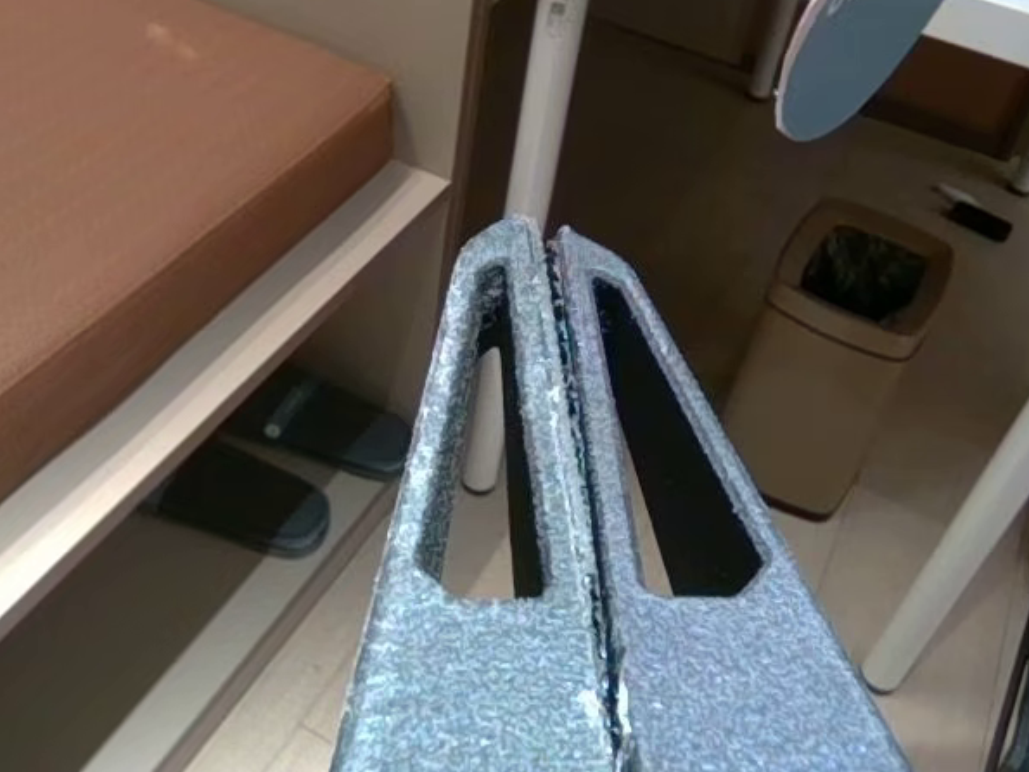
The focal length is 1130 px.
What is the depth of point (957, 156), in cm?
190.7
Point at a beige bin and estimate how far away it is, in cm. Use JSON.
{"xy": [827, 355], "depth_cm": 114.9}
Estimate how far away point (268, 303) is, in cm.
85.0
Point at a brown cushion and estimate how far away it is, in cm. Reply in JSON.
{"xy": [4, 161], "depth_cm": 78.8}
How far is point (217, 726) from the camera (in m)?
1.03
